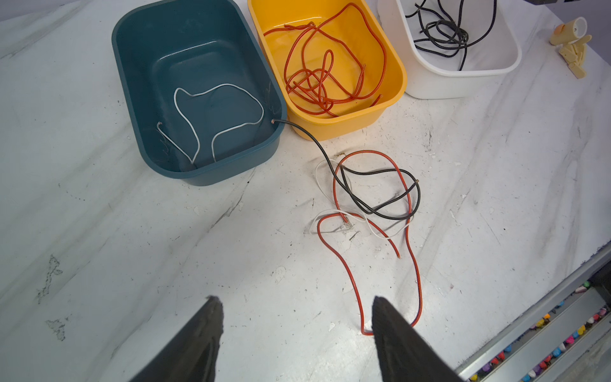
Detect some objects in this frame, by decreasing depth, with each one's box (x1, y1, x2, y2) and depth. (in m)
- black wire: [405, 0, 497, 71]; 0.384 m
- yellow plastic bin: [248, 0, 407, 140]; 0.347 m
- dark blue plastic bin: [112, 0, 287, 186]; 0.340 m
- red wire: [263, 3, 387, 117]; 0.339 m
- white plastic bin: [378, 0, 522, 99]; 0.295 m
- black wire: [271, 119, 421, 221]; 0.287 m

